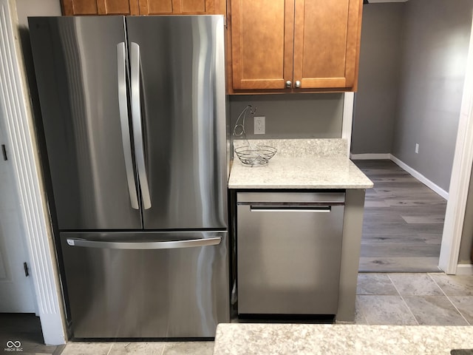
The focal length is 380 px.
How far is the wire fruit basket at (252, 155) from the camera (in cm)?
252.9
